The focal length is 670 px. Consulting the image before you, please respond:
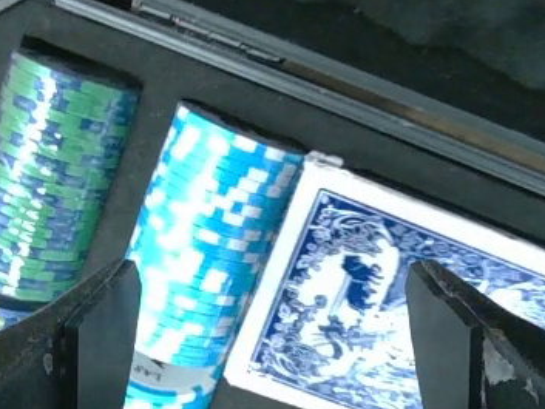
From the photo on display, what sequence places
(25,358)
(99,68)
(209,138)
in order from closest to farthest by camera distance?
(25,358), (209,138), (99,68)

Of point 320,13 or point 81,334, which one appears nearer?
point 81,334

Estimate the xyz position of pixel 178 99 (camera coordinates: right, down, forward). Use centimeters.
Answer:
(-2.7, -3.0, 19.2)

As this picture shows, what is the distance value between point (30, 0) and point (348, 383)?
0.468 feet

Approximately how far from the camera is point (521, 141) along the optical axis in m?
0.173

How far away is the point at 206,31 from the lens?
0.183 meters

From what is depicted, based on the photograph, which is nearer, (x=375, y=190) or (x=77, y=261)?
(x=375, y=190)

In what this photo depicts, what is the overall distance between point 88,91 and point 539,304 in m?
0.134

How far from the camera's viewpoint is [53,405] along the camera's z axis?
91 mm

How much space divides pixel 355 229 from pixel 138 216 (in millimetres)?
62

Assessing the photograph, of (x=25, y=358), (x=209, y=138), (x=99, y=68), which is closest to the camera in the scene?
(x=25, y=358)

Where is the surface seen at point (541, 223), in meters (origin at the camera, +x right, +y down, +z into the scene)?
(0.073, 0.005, 0.182)

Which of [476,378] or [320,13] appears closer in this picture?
[476,378]

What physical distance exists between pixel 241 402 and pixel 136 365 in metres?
0.035

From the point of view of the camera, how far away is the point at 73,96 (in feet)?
0.595

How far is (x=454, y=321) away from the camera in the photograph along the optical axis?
10.9cm

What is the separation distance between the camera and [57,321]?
0.105 m

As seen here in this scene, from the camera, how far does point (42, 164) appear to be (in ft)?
0.610

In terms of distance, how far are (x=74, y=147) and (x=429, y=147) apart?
98 millimetres

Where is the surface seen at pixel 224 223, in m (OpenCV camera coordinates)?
(-0.013, 0.005, 0.179)

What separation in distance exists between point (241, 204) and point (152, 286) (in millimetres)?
34

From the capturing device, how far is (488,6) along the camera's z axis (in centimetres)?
16.9

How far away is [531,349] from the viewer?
3.62 inches
